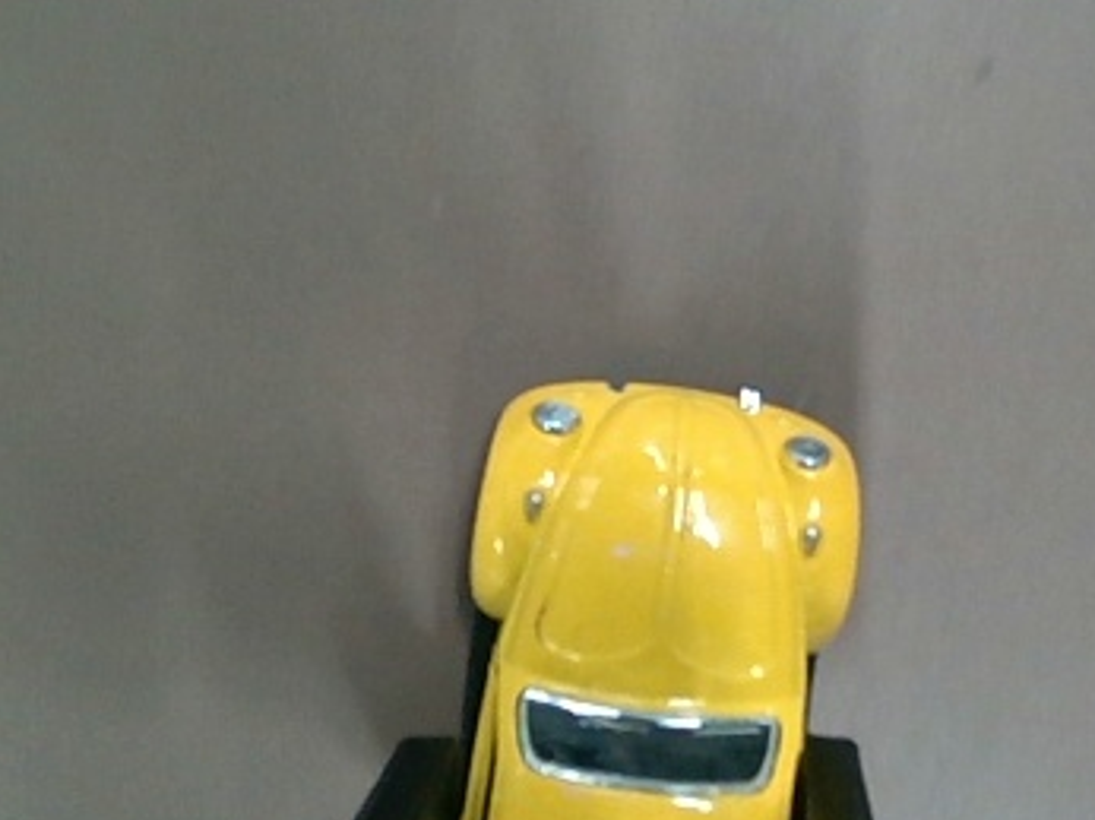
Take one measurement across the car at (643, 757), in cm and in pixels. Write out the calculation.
Real size ≈ 3.7 cm
Opposite edges: (472, 739), (796, 774)
Size in the image = √((796 − 472)² + (774 − 739)²) = 326 px
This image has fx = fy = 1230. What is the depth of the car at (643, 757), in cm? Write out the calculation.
Distance = focal length × real size ÷ size in the image = 1230 × 3.7 ÷ 326 = 14.0 cm
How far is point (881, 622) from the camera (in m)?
0.170
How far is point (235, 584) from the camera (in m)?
0.161
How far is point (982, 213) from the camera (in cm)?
16.6
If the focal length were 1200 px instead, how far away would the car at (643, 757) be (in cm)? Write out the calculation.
Distance = focal length × real size ÷ size in the image = 1200 × 3.7 ÷ 326 = 13.6 cm
